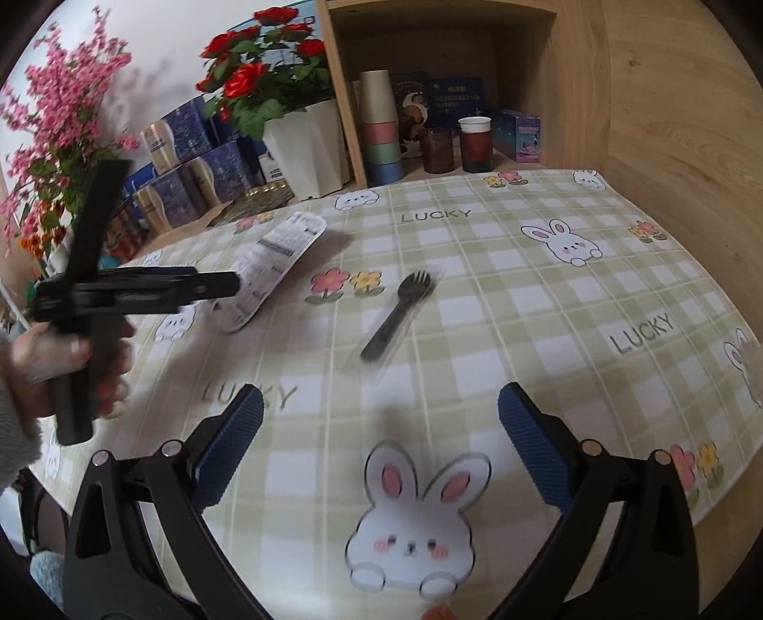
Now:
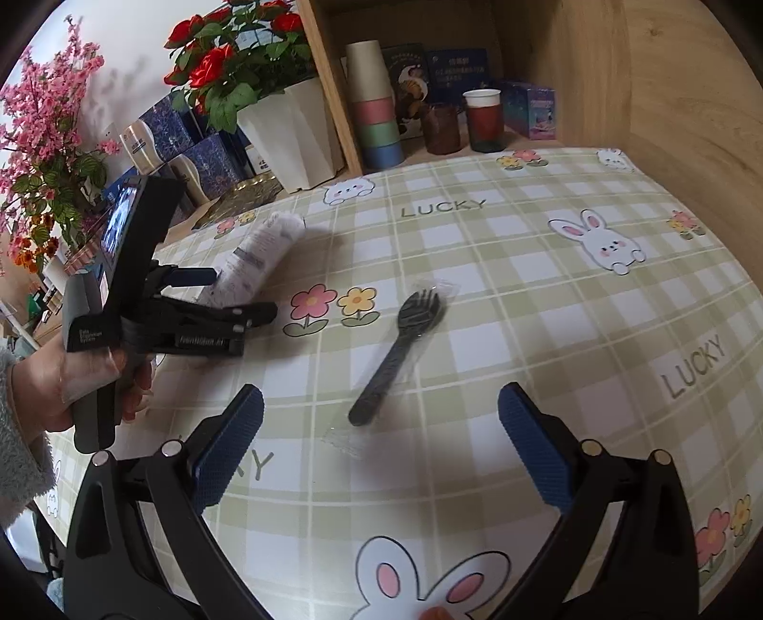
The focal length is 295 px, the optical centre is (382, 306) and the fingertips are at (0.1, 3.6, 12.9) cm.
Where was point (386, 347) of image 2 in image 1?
[389, 310]
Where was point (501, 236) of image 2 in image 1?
[482, 237]
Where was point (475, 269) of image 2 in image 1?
[459, 259]
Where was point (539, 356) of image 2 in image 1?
[505, 317]
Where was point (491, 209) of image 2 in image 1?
[475, 217]
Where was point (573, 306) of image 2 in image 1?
[535, 286]
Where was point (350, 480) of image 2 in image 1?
[361, 406]
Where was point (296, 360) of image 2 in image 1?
[316, 321]
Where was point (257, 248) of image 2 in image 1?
[283, 240]
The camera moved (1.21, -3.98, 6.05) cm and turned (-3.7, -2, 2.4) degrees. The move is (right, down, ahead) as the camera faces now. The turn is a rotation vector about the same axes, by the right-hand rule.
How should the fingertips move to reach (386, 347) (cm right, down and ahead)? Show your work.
Match in image 1: (389, 310)
Lens distortion: small
With the camera's turn undone = (389, 310) rotated by (3.7, 2, -2.4) degrees = (399, 290)
Disparity in y = 290 - 347 = -57 px
Pixels from centre = 290 - 306 = -16 px
Depth = (focal length * move down - pixels from centre * move ahead) / disparity = (295 * (-3.98) - (-16) * 6.05) / (-57) = (-1174.1 - (-96.8)) / (-57) = -1077.3 / (-57) = 18.9 cm
Right of the camera = (x - centre x) * depth / focal length = (386 - 382) * 18.9 / 295 = 0.3 cm
Down from the camera = (y - centre y) * depth / focal length = (347 - 306) * 18.9 / 295 = 2.6 cm
Offset = (right, down, depth) - fingertips = (0.3, 2.6, 18.9) - (0.1, 3.6, 12.9) = (0.2, -1.0, 6.0) cm
Between the fingers? no
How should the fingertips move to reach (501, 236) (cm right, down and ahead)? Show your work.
Match in image 1: (482, 237)
Lens distortion: small
With the camera's turn undone = (482, 237) rotated by (3.7, 2, -2.4) degrees = (492, 211)
Disparity in y = 211 - 236 = -25 px
Pixels from centre = 211 - 306 = -95 px
Depth = (focal length * move down - pixels from centre * move ahead) / disparity = (295 * (-3.98) - (-95) * 6.05) / (-25) = (-1174.1 - (-574.75)) / (-25) = -599.35 / (-25) = 24.0 cm
Right of the camera ~ 10.6 cm
Down from the camera ~ -6.2 cm
Offset = (right, down, depth) - fingertips = (10.6, -6.2, 24.0) - (0.1, 3.6, 12.9) = (10.5, -9.8, 11.1) cm
Between the fingers? no
